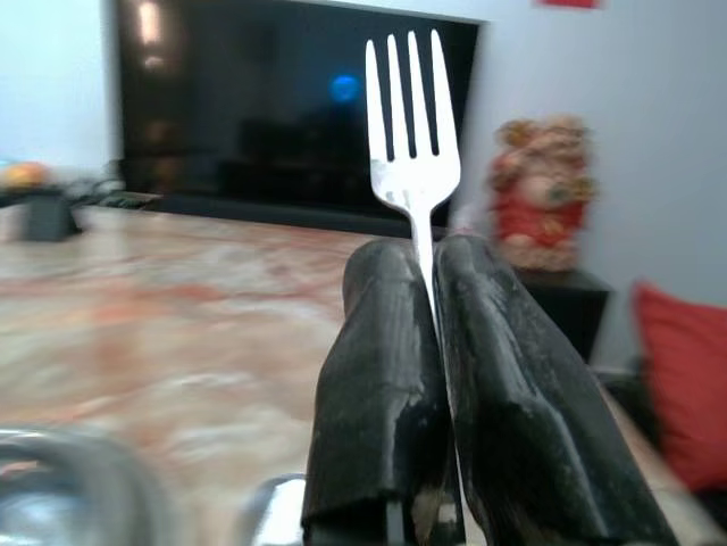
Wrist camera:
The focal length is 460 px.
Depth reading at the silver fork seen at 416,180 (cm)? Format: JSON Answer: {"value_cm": 11.7}
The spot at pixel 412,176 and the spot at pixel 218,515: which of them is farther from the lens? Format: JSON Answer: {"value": "spot at pixel 218,515"}
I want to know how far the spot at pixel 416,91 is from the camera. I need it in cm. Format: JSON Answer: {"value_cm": 13.7}
